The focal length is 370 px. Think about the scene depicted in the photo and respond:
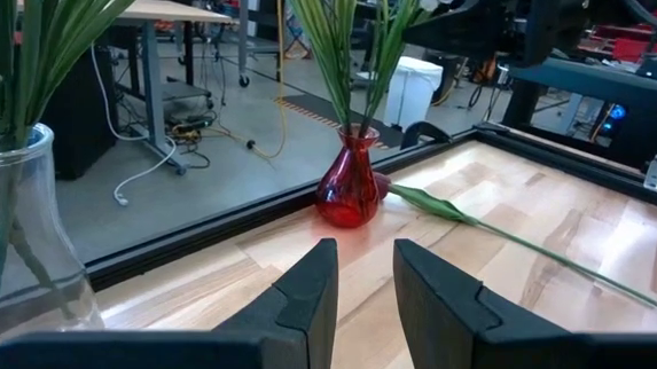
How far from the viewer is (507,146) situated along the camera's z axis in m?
0.709

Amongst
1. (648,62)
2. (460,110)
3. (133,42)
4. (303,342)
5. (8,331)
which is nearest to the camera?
(303,342)

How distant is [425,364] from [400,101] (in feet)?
11.367

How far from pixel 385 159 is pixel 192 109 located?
2.867 metres

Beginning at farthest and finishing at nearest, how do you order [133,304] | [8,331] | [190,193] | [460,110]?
[460,110] > [190,193] > [133,304] > [8,331]

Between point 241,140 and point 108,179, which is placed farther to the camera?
point 241,140

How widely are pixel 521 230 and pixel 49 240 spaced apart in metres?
0.454

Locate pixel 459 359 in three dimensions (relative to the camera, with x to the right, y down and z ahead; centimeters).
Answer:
(2.3, 3.0, 6.4)

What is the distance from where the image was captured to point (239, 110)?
3.323 meters

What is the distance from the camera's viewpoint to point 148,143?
2410 mm

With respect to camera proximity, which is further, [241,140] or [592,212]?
[241,140]

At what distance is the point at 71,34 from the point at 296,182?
2.162 m

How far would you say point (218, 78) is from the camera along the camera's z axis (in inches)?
148.66

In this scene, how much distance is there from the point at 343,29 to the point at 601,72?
2.761 feet

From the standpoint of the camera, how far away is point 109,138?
2.309 metres

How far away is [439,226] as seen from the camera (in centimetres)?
42.5

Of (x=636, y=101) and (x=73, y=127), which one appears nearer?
(x=636, y=101)

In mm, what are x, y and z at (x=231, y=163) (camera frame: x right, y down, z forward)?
(-631, -136, 2417)

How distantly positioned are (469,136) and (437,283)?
27.83 inches

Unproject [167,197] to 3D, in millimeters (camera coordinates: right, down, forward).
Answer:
(-838, 70, 1943)

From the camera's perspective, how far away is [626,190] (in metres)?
0.592

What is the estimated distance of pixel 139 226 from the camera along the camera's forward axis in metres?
1.694

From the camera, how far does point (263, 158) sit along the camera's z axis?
254.4 cm
